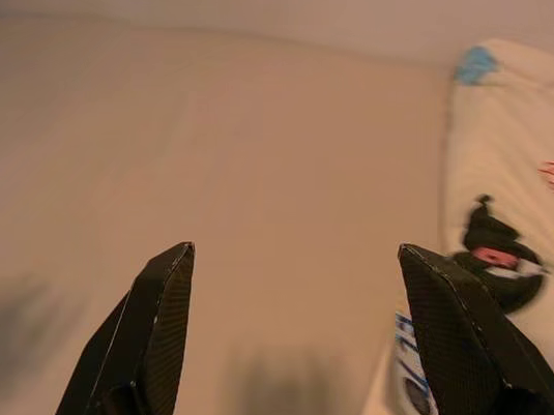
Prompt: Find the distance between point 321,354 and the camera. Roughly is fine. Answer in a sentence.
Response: That's 42 cm.

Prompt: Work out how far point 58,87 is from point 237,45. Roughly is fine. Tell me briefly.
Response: Around 36 cm.

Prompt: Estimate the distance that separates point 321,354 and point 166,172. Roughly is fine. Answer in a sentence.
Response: I get 34 cm.

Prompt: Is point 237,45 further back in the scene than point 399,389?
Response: yes

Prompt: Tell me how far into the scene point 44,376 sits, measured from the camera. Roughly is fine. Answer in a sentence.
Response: The camera is 41 cm from point 44,376.

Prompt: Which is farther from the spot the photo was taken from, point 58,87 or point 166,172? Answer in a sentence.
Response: It's point 58,87.

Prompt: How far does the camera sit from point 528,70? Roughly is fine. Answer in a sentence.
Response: Its depth is about 69 cm.

